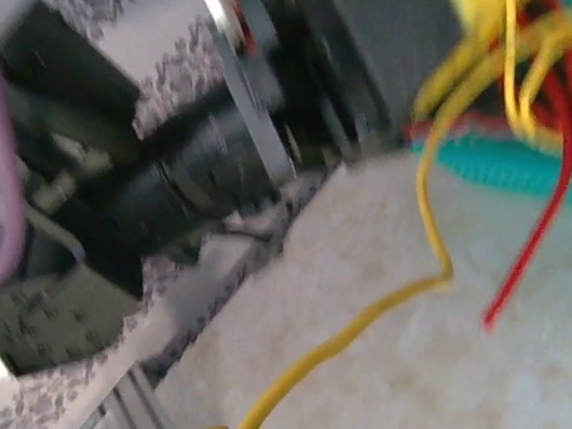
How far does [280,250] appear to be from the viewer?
71.2 centimetres

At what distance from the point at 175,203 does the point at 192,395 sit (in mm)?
450

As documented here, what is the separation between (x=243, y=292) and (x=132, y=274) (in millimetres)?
450

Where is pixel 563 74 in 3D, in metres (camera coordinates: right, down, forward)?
(0.083, -0.042, 0.186)

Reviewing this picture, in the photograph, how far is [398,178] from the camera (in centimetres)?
66.2

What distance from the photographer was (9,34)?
8.10 inches

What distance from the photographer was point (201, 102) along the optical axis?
0.24 metres

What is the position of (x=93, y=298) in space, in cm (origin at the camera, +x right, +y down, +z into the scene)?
(-8.5, 3.7, 25.0)

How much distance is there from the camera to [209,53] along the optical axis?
69.7 centimetres

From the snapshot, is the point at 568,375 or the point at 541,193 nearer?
the point at 568,375

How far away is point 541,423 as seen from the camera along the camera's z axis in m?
0.41

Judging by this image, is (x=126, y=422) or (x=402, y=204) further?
(x=126, y=422)

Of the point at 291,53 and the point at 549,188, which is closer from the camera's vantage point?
the point at 291,53

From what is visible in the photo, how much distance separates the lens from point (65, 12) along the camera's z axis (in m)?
0.60

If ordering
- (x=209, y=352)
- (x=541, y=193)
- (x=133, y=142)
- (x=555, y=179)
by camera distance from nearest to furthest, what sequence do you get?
1. (x=133, y=142)
2. (x=555, y=179)
3. (x=541, y=193)
4. (x=209, y=352)

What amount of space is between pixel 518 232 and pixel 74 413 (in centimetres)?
56.9

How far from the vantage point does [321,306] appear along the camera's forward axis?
0.61 meters

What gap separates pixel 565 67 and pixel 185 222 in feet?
0.50

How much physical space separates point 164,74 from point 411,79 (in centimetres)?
53.3

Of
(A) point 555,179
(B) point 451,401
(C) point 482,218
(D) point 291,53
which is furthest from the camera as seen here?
(C) point 482,218

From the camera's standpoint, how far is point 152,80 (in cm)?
66.9

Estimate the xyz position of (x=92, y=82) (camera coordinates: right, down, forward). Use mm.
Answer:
(-77, -52, 225)

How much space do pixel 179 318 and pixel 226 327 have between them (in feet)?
0.38
